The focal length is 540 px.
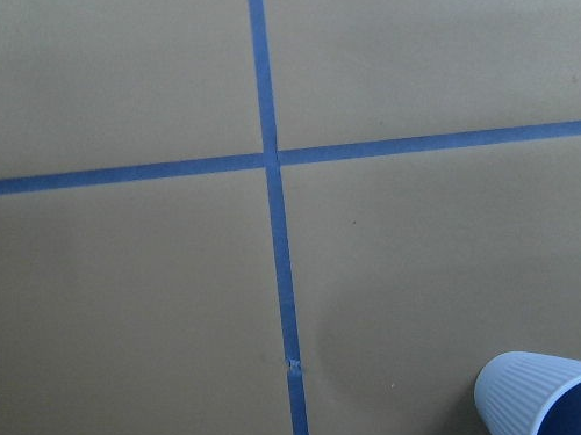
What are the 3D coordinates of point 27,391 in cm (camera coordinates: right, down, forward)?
(-16.9, 11.2, 34.4)

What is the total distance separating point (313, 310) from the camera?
1.150ft

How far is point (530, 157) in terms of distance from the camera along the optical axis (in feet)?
1.177

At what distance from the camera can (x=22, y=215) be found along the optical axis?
0.352 meters

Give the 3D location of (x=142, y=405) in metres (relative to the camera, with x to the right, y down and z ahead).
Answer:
(-0.095, 0.121, 0.345)

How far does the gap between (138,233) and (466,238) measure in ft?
0.704

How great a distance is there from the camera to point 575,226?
356mm

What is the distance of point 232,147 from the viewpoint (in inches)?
14.05

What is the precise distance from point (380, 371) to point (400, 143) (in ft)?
0.495

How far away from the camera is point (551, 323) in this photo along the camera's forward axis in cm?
35.2

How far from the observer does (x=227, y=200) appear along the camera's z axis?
35.5cm

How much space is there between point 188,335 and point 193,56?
0.600 feet

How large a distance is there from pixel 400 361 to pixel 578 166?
0.176 m

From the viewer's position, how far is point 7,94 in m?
0.357

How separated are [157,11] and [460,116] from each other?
212 millimetres

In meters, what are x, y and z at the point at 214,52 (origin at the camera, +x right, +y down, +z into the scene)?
(-0.050, -0.108, 0.361)

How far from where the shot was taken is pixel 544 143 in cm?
35.9

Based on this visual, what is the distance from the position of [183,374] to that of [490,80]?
0.280 meters
